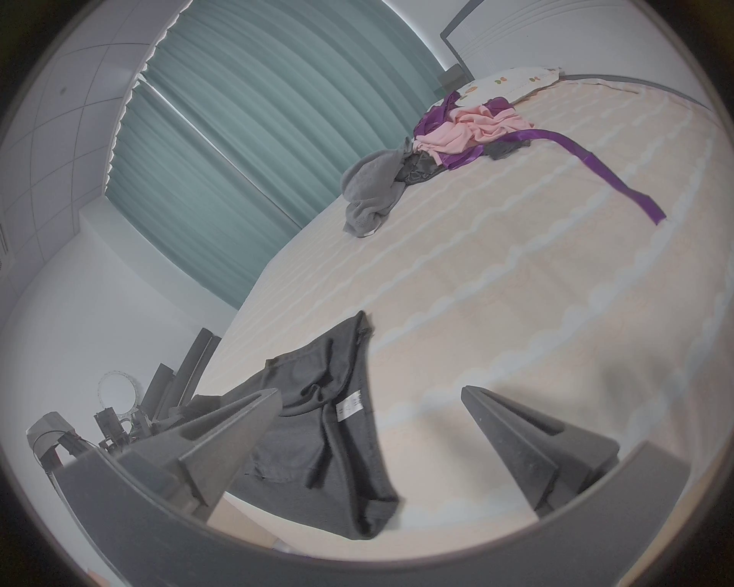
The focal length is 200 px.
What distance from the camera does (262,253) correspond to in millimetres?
1893

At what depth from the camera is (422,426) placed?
0.121 metres

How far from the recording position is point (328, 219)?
2.857 ft

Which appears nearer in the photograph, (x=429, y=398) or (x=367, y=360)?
(x=429, y=398)

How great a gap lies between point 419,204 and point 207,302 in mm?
2800

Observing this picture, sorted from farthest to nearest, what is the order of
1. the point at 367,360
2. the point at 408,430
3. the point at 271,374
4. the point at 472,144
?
the point at 472,144, the point at 271,374, the point at 367,360, the point at 408,430

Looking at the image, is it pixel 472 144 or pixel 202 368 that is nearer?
pixel 472 144

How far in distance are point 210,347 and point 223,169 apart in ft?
6.387

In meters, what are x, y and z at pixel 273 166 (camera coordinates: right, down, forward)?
(-0.743, -1.021, 1.322)

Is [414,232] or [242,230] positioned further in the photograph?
[242,230]

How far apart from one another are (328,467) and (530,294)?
211 millimetres

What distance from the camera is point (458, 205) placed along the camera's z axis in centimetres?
25.2

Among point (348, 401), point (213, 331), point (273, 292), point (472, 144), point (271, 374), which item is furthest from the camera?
point (213, 331)

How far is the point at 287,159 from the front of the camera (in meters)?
1.298

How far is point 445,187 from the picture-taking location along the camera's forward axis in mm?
315

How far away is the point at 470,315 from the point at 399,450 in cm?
11.7

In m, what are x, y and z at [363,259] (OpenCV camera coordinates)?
(-0.005, -0.060, 0.342)

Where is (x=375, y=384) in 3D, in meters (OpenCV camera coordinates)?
(0.009, 0.082, 0.171)

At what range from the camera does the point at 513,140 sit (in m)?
0.234

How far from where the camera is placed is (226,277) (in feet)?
6.861

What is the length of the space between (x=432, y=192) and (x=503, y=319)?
295mm

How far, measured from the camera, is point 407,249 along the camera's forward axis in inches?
10.64

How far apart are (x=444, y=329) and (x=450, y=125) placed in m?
0.414
